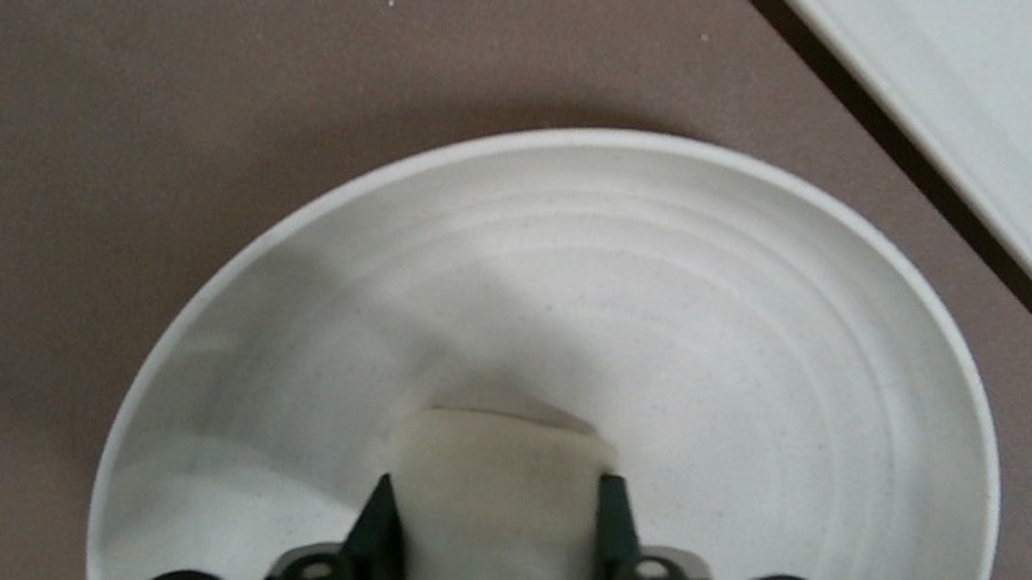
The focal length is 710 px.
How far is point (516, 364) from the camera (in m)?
0.162
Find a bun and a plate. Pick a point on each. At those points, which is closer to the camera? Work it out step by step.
Bun: pixel (500, 531), depth ~ 13.2 cm
Plate: pixel (778, 340), depth ~ 15.8 cm
Comparison: 13.2 < 15.8
Closer: bun
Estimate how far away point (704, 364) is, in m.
0.162
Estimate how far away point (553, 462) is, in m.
0.144
